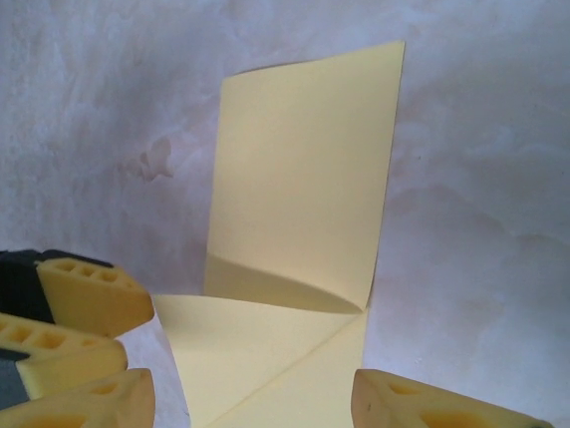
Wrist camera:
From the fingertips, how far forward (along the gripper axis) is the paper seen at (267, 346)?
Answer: 7.0cm
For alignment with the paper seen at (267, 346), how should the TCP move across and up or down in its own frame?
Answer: Right 0.7cm, down 4.8cm
